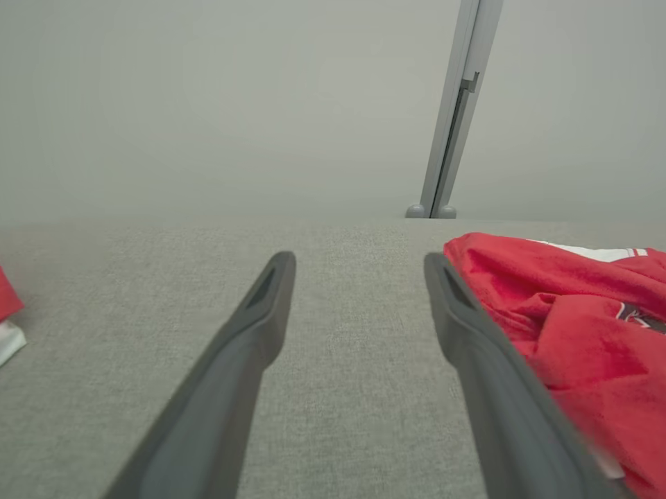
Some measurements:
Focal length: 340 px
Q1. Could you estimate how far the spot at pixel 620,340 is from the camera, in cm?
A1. 17.1cm

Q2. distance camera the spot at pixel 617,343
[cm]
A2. 17.0cm

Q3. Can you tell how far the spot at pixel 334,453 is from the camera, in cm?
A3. 17.4cm

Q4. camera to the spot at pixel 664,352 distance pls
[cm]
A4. 16.8cm

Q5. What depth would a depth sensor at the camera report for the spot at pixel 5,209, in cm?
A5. 68.1cm

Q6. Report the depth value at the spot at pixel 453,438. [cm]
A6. 17.8cm

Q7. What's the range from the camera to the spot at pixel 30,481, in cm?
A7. 16.5cm

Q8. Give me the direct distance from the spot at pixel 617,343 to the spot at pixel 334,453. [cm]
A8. 16.3cm

